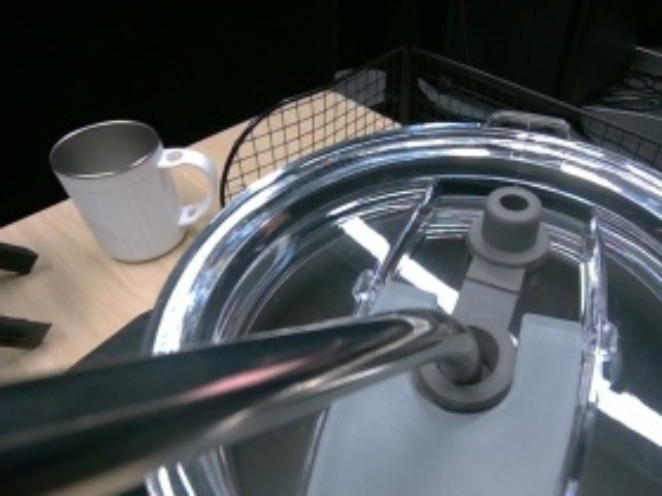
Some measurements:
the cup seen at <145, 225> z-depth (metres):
0.44
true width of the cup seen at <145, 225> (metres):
0.10
